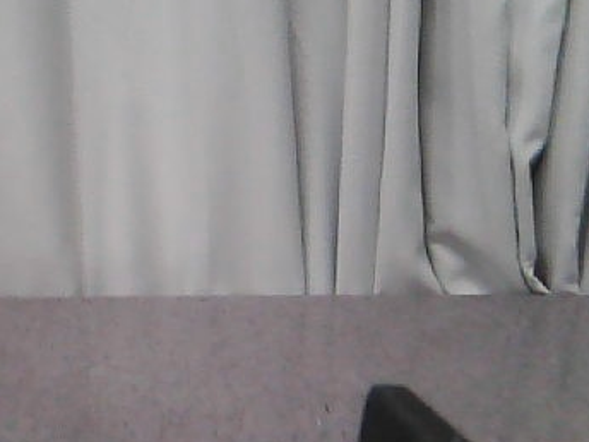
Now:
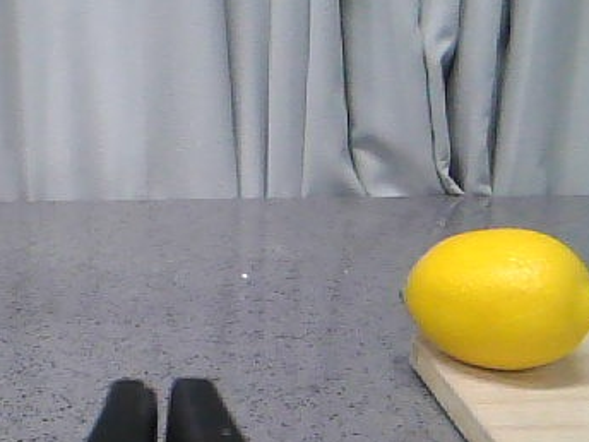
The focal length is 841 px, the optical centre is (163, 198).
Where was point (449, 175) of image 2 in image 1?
[534, 275]
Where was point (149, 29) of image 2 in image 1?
[213, 126]
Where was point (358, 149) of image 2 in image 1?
[435, 245]
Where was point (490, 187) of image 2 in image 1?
[578, 285]
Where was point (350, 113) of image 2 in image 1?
[427, 209]
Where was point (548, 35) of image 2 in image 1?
out of view
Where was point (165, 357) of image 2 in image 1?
out of view
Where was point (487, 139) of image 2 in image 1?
[576, 238]
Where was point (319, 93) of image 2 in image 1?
[393, 191]
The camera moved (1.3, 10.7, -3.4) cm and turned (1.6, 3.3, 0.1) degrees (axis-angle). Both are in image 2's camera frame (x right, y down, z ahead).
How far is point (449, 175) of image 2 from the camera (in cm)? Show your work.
Same point in image 1: (534, 275)
Lens distortion: small
Without the rotation = (534, 275) rotated by (-1.6, -3.3, -0.1) degrees = (479, 296)
Shift in y = 296 - 175 = 121 px
Pixels from centre = 296 - 198 = 98 px
Depth = (focal length × move down - pixels from centre × move ahead) / shift = (841 × 10.7 - 98 × (-3.4)) / 121 = (8998.7 - (-333.2)) / 121 = 9331.9 / 121 = 77.1 cm
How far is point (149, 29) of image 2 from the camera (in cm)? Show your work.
Same point in image 1: (213, 126)
Lens distortion: small
Without the rotation = (213, 126) rotated by (-1.6, -3.3, -0.1) degrees = (164, 150)
Shift in y = 150 - 29 = 121 px
Pixels from centre = 150 - 198 = -48 px
Depth = (focal length × move down - pixels from centre × move ahead) / shift = (841 × 10.7 - (-48) × (-3.4)) / 121 = (8998.7 - 163.2) / 121 = 8835.5 / 121 = 73.0 cm
